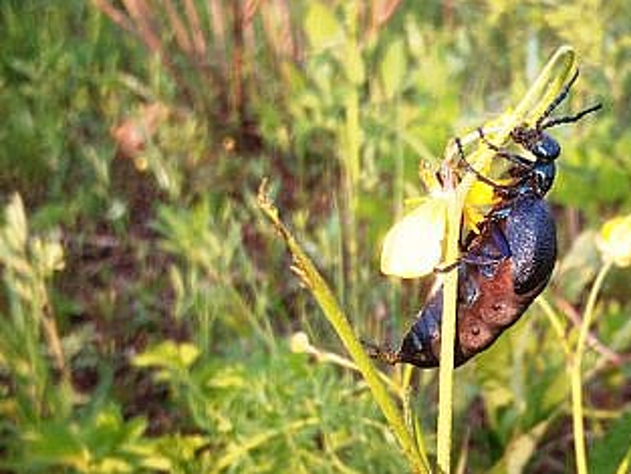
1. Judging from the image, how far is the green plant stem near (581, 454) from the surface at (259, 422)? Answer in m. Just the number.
0.078
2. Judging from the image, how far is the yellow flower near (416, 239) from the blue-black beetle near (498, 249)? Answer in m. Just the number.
0.013
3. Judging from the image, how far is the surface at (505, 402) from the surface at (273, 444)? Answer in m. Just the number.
0.050
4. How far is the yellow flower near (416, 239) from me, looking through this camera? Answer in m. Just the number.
0.143
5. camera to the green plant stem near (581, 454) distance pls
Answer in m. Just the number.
0.178
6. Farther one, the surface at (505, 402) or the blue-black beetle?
surface at (505, 402)
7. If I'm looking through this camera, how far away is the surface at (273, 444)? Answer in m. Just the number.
0.243
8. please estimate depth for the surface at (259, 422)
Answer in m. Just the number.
0.241
